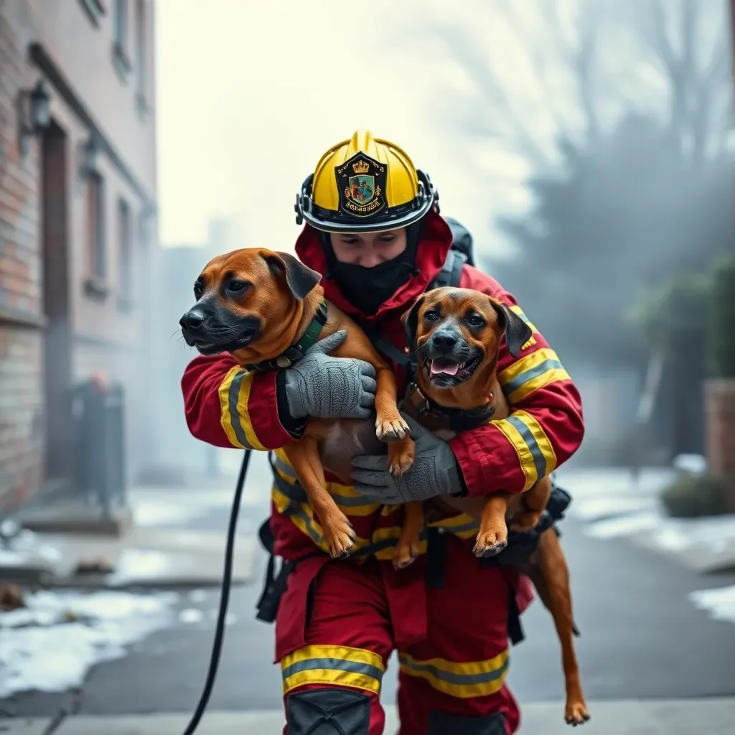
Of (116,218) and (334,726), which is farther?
(116,218)

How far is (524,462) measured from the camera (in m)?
1.83

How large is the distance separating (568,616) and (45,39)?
5.35 metres

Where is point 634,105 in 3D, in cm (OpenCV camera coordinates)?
(473, -465, 1611)

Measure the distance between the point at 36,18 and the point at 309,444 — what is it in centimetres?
495

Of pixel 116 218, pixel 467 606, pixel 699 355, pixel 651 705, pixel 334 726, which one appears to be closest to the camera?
pixel 334 726

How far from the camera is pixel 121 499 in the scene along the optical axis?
6.98m

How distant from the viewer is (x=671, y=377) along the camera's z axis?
11.7 metres

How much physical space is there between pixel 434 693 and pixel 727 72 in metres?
16.5

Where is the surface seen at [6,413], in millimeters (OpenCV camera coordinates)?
(-2212, 280, 5574)

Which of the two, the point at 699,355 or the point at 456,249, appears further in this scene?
the point at 699,355

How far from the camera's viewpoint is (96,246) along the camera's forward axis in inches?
322

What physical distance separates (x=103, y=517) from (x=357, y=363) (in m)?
4.65

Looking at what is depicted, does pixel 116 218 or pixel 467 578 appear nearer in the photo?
pixel 467 578

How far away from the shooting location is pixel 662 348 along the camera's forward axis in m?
11.5

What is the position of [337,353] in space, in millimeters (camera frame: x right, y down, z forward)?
(-63, -29, 1910)

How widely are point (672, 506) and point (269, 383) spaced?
5953mm

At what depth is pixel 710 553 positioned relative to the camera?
5758mm

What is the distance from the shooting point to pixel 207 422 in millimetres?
1897

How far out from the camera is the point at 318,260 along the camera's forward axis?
2084 mm

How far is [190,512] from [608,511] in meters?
3.51

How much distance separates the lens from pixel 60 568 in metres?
5.12

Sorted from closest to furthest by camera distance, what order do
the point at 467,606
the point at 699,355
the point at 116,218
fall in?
the point at 467,606, the point at 116,218, the point at 699,355
